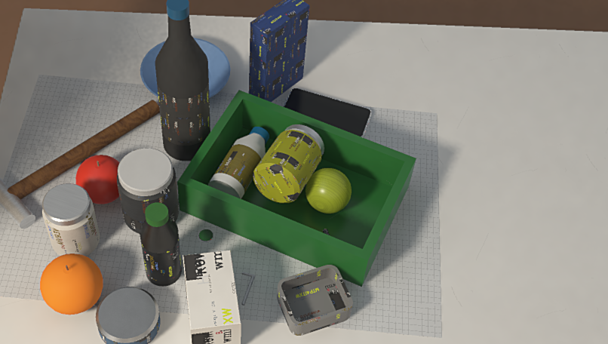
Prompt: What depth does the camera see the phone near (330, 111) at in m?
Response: 1.48 m.

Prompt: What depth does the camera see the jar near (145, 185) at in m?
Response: 1.24 m.

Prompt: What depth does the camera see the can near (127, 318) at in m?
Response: 1.21 m.

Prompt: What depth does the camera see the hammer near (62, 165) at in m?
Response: 1.37 m.

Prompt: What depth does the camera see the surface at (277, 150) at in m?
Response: 1.31 m.

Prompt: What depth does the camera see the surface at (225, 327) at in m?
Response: 1.17 m.

